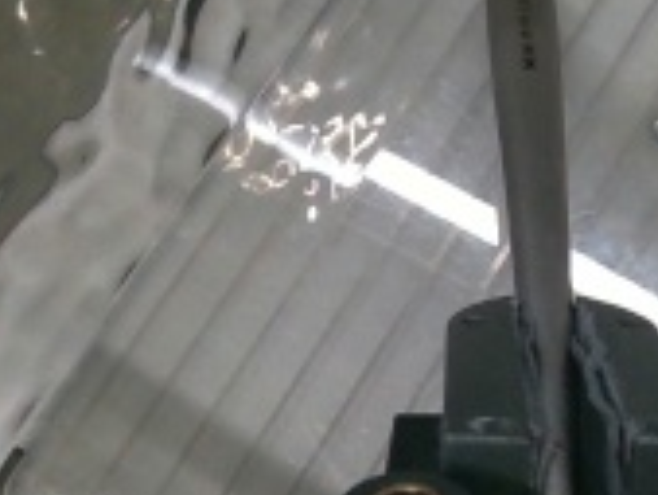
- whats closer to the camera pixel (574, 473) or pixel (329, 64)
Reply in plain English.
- The nearer one is pixel (574, 473).
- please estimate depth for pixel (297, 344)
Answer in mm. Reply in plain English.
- Around 160mm.
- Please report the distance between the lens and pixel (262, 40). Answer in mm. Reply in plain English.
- I'd say 167mm.
